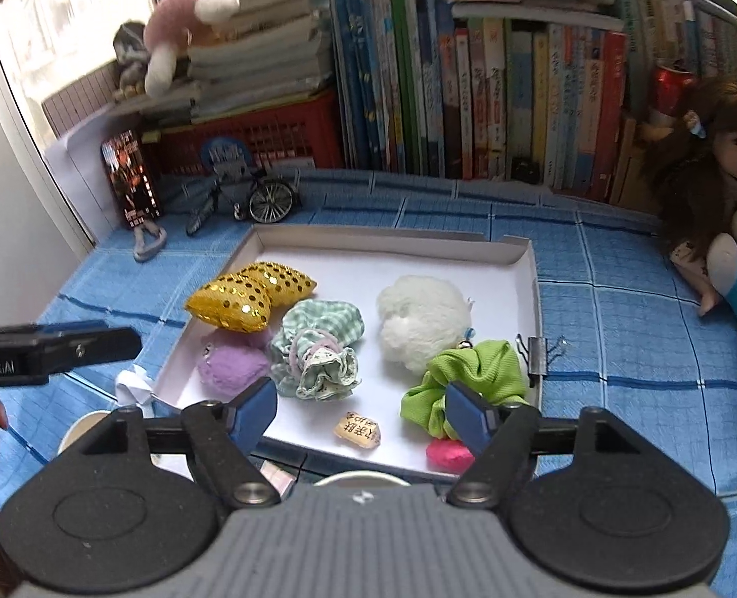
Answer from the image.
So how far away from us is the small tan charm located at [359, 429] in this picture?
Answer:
~0.260 m
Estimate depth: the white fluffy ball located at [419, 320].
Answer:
~0.289 m
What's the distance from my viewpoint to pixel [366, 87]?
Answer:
~0.416 m
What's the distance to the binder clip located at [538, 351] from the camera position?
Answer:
~0.256 m
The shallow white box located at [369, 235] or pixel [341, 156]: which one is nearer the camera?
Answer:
The shallow white box located at [369, 235]
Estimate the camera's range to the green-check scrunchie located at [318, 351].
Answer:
~0.260 m
